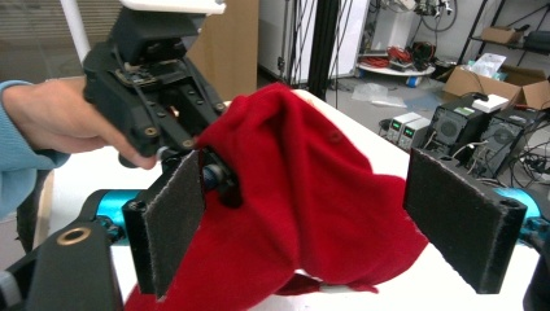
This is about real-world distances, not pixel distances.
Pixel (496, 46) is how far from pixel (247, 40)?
Roughly 90.5 in.

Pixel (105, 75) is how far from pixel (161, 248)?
Roughly 5.8 in.

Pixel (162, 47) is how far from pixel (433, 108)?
Roughly 102.5 in.

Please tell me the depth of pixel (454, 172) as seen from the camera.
The depth is 3.1 in.

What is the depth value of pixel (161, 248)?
Its depth is about 2.9 in.

